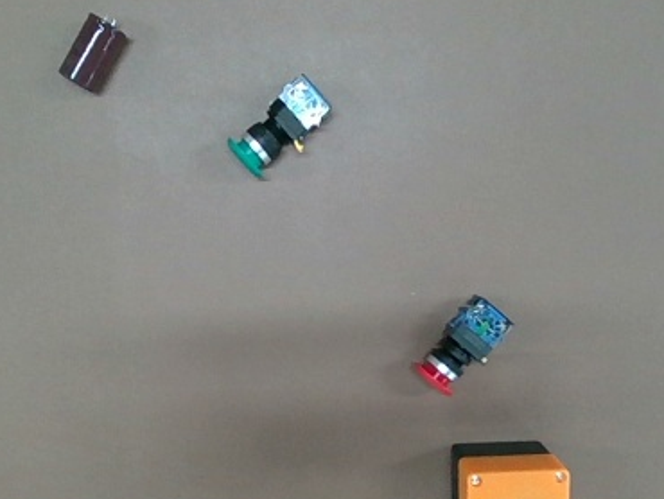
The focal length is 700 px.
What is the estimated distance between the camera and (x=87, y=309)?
560 mm

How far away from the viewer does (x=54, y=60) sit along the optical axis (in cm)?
54.2

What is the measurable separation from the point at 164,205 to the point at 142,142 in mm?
52

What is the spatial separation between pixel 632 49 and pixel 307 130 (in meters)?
0.259

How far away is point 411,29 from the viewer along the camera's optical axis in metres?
0.549

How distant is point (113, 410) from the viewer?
56.7 cm

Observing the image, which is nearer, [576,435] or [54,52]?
[54,52]

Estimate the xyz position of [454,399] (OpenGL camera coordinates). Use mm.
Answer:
(102, -125, -575)

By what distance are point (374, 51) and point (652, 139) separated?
0.229 m

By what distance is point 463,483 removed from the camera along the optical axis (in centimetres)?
52.4

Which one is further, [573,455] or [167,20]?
[573,455]

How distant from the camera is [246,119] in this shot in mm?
551

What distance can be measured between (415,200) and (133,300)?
24.2 centimetres

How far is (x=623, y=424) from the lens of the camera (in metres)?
0.581

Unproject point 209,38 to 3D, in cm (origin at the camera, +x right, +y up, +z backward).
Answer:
(-9.6, 16.2, -54.5)

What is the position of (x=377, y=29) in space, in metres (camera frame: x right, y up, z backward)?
(0.034, 0.168, -0.548)

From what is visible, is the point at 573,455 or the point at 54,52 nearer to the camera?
the point at 54,52

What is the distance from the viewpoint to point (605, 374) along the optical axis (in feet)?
1.892

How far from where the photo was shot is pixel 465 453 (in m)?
0.563

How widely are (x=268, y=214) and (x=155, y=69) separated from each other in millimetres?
143

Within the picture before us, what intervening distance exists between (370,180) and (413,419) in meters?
0.200
